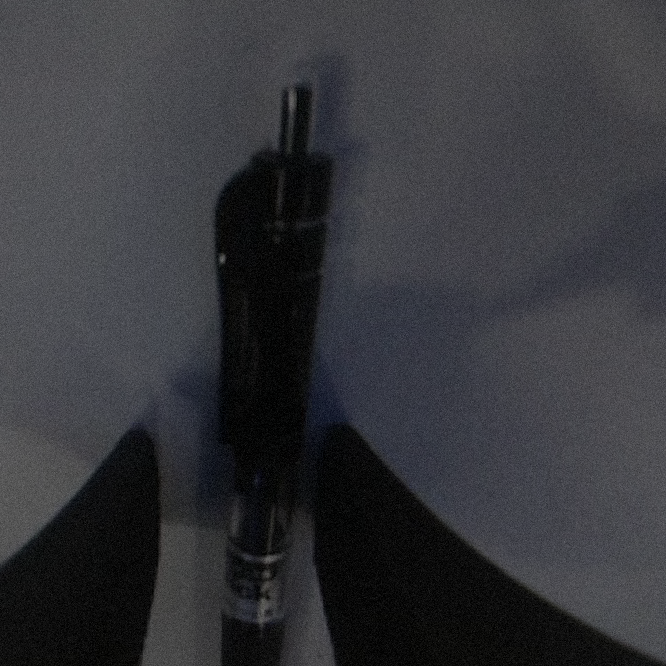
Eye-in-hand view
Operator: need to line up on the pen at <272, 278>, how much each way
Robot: Right by 0.5 cm and up by 3.8 cm.
